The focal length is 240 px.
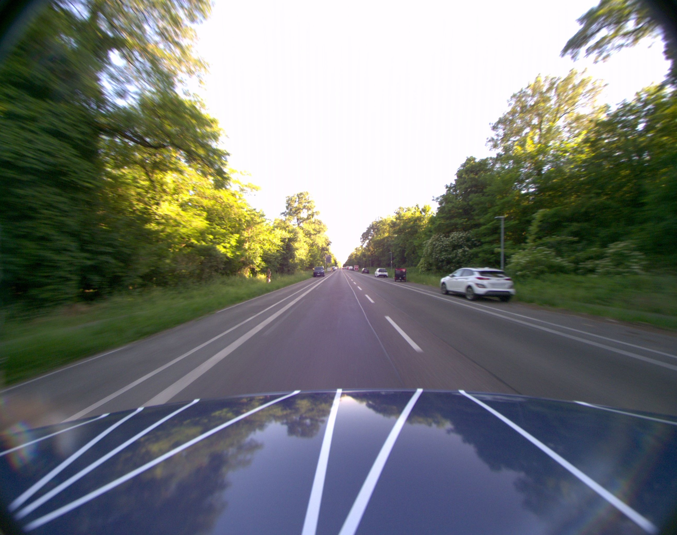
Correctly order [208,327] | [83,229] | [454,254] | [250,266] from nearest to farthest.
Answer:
[208,327], [83,229], [454,254], [250,266]

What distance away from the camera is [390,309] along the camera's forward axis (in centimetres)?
924

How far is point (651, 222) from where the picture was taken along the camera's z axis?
45.7 feet

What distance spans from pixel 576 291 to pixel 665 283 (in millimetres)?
2794

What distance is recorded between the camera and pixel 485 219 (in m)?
22.6

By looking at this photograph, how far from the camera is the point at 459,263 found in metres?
26.6

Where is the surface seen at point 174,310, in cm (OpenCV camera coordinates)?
(-612, 148, 878)

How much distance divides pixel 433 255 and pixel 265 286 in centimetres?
1994

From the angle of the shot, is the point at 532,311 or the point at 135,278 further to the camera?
the point at 135,278

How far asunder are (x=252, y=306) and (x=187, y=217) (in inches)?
419

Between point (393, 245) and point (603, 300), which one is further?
point (393, 245)

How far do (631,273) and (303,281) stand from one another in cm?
2679

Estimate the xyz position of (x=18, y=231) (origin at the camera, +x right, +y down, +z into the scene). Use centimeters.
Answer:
(-1062, -127, 785)

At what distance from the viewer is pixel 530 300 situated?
1054cm

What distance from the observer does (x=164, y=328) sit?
6.99 metres

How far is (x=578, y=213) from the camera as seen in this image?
1935 cm

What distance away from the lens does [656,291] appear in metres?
9.69

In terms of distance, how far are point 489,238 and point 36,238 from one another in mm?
28540

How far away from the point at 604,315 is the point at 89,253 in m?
19.5

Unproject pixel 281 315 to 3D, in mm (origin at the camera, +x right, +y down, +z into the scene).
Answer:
(-2116, 1662, 8638)

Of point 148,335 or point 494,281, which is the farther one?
point 494,281

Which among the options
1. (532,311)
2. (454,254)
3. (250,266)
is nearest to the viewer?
(532,311)

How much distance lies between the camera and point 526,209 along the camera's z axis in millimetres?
23878
